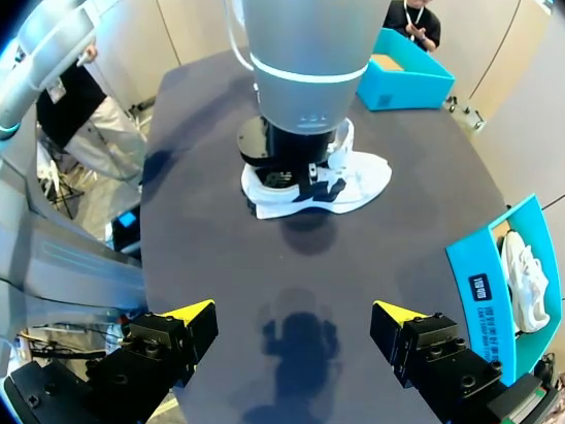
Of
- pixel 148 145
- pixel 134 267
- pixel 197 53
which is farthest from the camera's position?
pixel 197 53

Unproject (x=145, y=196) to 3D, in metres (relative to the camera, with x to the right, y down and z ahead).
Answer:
(-0.346, -0.044, 0.471)

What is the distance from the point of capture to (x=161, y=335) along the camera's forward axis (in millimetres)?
63

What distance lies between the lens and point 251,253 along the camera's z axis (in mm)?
399

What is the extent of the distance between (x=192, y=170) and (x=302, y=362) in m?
0.473

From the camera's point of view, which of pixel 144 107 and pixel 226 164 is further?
pixel 144 107

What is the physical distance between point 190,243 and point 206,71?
26.34 inches

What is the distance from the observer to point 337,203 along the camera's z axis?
1.304ft

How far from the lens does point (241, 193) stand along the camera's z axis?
44.9cm

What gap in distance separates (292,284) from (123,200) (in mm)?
1116

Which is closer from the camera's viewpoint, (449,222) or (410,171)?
(449,222)

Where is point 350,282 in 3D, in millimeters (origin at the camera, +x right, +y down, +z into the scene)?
(122, 126, 365)

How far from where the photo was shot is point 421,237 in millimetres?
384

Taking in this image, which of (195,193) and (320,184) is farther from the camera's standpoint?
(195,193)

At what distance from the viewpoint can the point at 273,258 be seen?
0.393m

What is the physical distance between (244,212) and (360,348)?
1.129ft

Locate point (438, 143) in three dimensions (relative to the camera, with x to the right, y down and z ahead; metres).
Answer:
(0.438, -0.203, 0.478)

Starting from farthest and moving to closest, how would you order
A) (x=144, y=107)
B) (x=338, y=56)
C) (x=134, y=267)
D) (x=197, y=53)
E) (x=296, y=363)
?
(x=144, y=107) → (x=197, y=53) → (x=134, y=267) → (x=296, y=363) → (x=338, y=56)

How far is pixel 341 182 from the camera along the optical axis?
1.203 feet

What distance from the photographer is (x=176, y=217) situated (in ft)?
1.445

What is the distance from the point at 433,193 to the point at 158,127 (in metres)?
0.793

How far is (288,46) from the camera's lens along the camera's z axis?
10.9 cm

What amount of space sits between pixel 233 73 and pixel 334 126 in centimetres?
64.8
